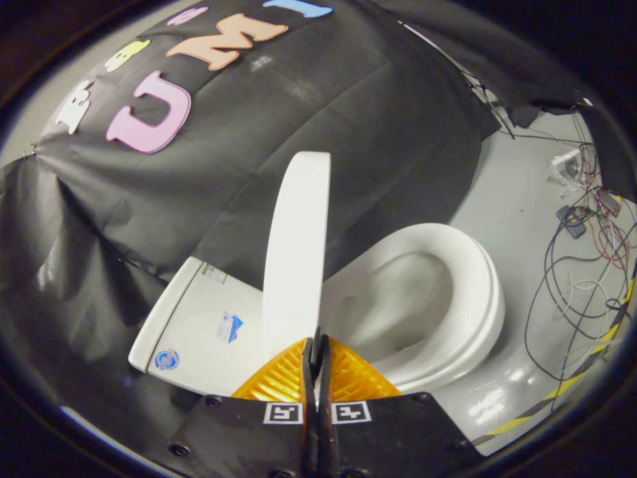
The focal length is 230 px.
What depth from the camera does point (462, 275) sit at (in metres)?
0.25

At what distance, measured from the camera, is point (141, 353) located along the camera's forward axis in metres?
0.24

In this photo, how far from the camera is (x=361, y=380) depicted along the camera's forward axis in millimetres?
84

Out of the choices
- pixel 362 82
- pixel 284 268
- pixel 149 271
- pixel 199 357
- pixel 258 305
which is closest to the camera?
pixel 284 268

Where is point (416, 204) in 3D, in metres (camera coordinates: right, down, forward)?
(0.351, -0.147, 0.756)

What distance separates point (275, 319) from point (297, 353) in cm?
3.0

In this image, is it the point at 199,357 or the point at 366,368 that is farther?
the point at 199,357

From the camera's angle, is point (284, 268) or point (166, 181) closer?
point (284, 268)

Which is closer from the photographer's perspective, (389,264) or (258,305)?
(389,264)

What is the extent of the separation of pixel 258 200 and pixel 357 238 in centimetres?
35.4

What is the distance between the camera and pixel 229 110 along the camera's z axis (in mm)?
541

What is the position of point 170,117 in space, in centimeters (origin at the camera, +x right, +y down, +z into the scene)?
(-46.3, -44.7, 50.4)

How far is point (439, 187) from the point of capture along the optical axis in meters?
0.75

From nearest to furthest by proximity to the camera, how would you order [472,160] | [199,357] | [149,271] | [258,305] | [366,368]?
[366,368]
[199,357]
[258,305]
[149,271]
[472,160]

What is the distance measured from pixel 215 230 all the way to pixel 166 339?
0.46m

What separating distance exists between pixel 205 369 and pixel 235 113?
73.7 centimetres

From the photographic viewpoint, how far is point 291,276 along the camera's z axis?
0.444ft

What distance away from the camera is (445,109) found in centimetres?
62.9

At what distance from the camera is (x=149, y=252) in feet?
2.13

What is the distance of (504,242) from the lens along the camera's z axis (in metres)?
0.55

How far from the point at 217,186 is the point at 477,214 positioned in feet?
3.00

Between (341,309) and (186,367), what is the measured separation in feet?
1.09

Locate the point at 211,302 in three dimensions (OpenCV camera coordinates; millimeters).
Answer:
(-229, 151, 429)
